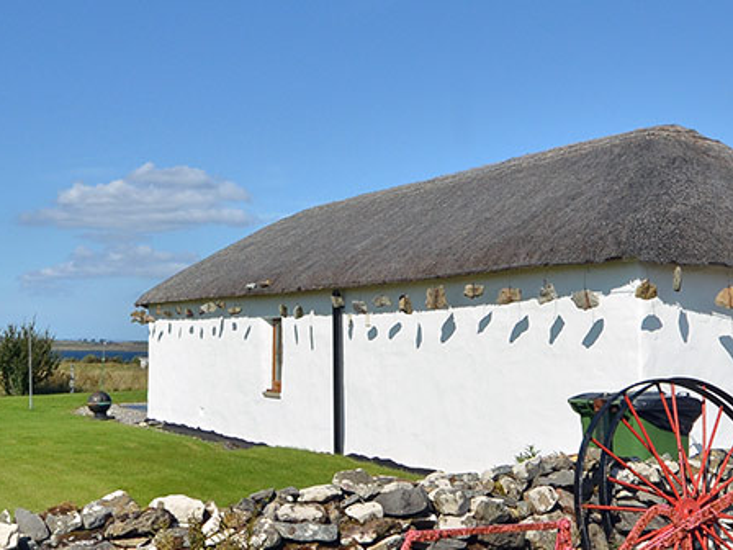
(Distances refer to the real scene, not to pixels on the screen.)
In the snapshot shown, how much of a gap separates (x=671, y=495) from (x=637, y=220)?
11.7ft

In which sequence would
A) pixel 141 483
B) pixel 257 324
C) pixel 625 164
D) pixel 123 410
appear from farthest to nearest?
pixel 123 410, pixel 257 324, pixel 625 164, pixel 141 483

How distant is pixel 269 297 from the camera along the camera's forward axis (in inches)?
580

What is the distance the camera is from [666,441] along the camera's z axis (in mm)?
7746

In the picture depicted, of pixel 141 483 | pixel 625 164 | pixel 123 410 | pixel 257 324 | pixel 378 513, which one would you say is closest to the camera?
pixel 378 513

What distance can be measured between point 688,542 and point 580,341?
413cm

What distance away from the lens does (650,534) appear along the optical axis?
662 cm

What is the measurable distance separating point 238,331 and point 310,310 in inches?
92.0

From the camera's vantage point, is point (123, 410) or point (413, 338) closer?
point (413, 338)

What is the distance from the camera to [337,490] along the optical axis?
21.7ft

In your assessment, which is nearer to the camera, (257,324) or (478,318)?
(478,318)

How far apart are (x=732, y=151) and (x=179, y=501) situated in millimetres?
9632

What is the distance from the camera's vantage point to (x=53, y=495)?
9.35m

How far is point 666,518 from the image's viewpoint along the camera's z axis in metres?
6.65

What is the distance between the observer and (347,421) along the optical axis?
43.0 feet

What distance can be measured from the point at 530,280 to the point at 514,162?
497 centimetres

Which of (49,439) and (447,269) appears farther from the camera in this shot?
(49,439)

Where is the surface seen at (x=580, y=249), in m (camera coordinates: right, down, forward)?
(1.97, -0.24, 9.54)

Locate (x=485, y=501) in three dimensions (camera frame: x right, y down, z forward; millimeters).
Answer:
(750, 1446, 6491)

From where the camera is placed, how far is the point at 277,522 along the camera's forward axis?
623cm

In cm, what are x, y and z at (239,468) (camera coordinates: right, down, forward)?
(-136, 207, 1068)

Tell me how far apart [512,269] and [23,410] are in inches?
491

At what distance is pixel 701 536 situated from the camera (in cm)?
589
